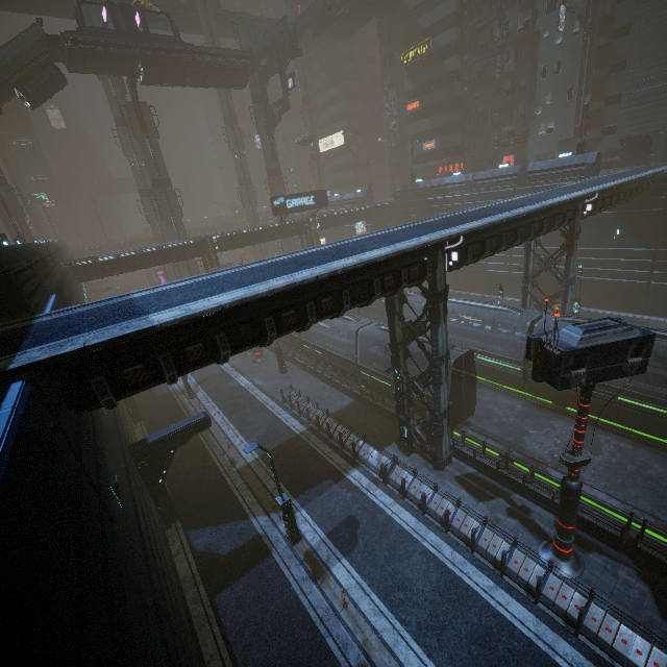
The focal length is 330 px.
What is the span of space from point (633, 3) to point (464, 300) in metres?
37.5

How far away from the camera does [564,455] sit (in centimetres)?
1086

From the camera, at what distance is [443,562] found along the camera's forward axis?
13203 millimetres

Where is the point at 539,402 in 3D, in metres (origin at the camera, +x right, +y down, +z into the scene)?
(14.04, 4.73, 22.75)

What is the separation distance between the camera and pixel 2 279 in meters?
9.28

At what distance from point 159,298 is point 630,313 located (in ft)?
127

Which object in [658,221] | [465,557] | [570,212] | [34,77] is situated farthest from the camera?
[34,77]

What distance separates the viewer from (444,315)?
47.7 ft

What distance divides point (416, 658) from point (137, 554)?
30.3 ft

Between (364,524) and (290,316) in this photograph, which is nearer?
(290,316)

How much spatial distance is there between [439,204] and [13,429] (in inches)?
1804

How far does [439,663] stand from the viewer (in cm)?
1045

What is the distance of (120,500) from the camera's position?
31.8 feet

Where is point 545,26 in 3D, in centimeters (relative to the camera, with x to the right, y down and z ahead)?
(2423, -3506, 3809)

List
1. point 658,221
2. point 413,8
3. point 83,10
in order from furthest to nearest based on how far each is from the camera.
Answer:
1. point 413,8
2. point 83,10
3. point 658,221

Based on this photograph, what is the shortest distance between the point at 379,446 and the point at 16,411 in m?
16.0

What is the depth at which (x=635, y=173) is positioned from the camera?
2541 centimetres

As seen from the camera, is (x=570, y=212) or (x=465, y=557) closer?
(x=465, y=557)

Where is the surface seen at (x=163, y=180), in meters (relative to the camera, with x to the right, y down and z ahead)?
(-20.90, -18.73, 40.91)

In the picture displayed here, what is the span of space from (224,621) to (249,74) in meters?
50.2

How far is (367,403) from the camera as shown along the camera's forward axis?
23359 millimetres

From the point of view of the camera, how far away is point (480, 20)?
143 feet

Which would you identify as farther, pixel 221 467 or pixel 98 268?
pixel 98 268
